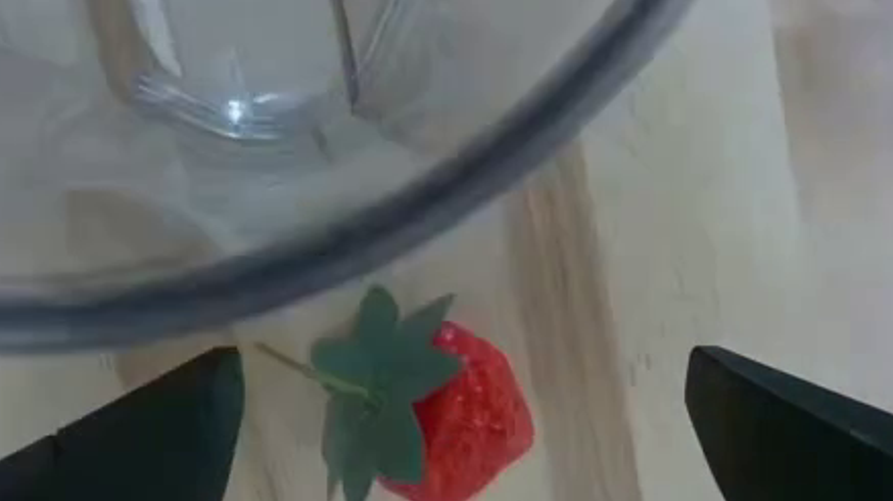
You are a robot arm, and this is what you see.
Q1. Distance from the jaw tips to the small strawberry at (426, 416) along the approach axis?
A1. 0.011m

